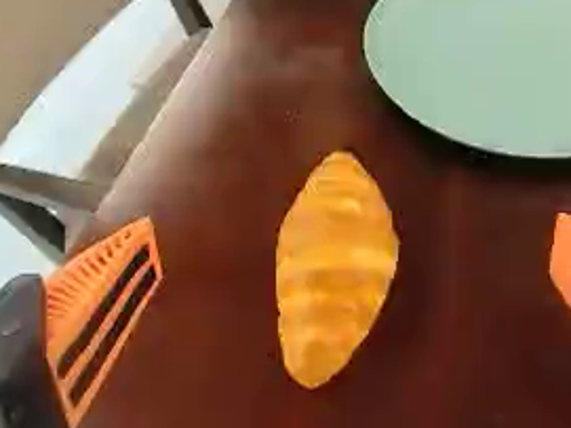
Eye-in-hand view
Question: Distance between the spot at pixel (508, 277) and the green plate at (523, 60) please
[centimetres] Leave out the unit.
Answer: 19.7

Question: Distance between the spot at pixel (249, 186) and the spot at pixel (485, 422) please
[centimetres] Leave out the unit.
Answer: 19.6

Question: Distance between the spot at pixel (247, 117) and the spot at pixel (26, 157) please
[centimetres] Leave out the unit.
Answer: 125.6

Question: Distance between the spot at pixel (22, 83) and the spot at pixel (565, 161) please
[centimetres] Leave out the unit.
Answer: 58.0

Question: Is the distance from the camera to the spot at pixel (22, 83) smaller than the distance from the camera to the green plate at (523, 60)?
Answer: no

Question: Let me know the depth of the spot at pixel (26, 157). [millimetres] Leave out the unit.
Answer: 1448

